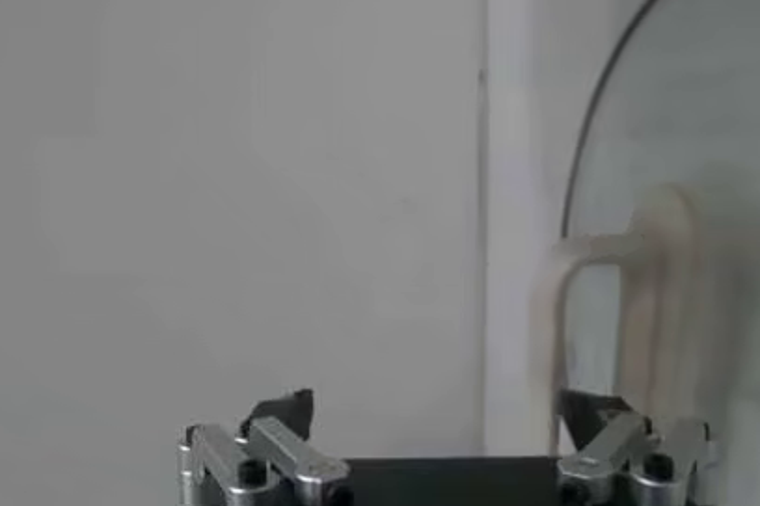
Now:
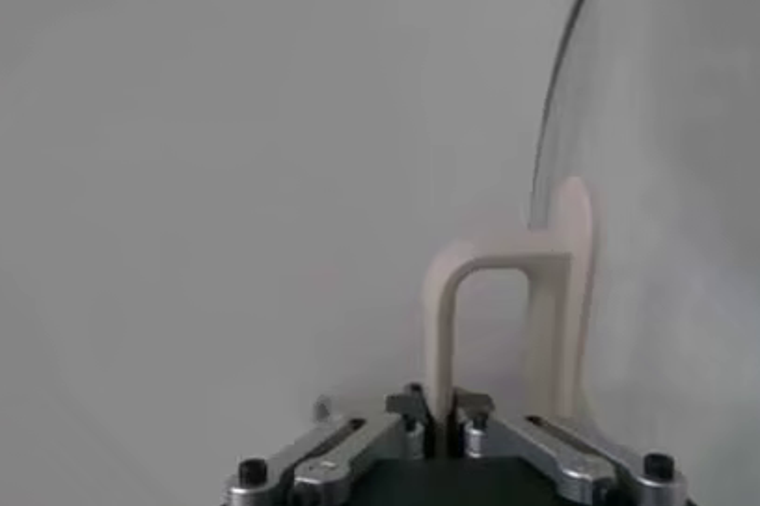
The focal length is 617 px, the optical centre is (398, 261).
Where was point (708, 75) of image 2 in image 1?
[585, 162]
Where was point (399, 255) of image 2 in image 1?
[340, 369]
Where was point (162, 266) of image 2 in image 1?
[96, 396]
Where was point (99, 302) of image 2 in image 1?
[29, 438]
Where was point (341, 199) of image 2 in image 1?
[277, 316]
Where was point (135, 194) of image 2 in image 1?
[68, 322]
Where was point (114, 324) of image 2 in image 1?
[45, 462]
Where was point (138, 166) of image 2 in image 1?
[72, 294]
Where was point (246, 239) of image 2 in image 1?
[183, 361]
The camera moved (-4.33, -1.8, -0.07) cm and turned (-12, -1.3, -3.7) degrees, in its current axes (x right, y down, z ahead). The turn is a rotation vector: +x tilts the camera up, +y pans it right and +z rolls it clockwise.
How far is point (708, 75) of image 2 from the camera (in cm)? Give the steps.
Match in image 1: (585, 162)
Lens distortion: small
With the camera's turn undone = (585, 162) rotated by (12, 1.3, 3.7) degrees = (622, 35)
Parallax in x = 622 - 708 = -86 px
Pixels from centre = 622 - 398 = 224 px
Depth = (focal length · move right - pixels from centre · move ahead) / parallax = (617 · (-4.33) - 224 · (-0.07)) / (-86) = (-2671.61 - (-15.68)) / (-86) = -2655.93 / (-86) = 30.9 cm
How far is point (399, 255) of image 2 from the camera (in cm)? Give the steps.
Match in image 1: (340, 369)
Lens distortion: small
With the camera's turn undone = (340, 369) rotated by (12, 1.3, 3.7) degrees = (352, 235)
Parallax in x = 352 - 399 = -47 px
Pixels from centre = 352 - 398 = -46 px
Depth = (focal length · move right - pixels from centre · move ahead) / parallax = (617 · (-4.33) - (-46) · (-0.07)) / (-47) = (-2671.61 - 3.22) / (-47) = -2674.83 / (-47) = 56.9 cm
